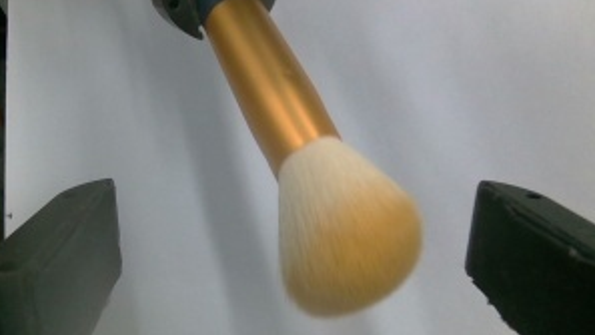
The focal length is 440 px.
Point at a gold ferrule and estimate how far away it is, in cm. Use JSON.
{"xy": [281, 107], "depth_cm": 9.8}
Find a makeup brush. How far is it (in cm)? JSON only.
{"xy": [349, 229], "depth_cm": 8.2}
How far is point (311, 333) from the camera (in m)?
0.16
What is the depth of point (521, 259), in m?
0.08
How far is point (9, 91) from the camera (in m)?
0.20
